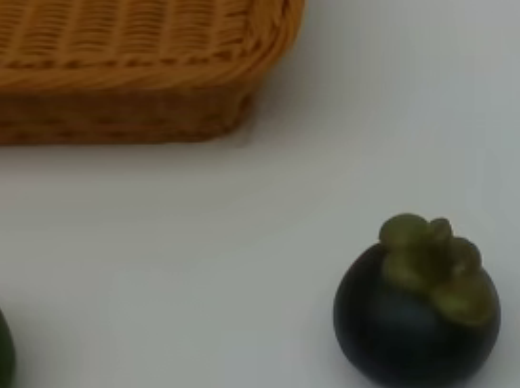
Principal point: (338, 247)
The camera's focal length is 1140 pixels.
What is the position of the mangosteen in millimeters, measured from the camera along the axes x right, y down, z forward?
(27, 19, 403)

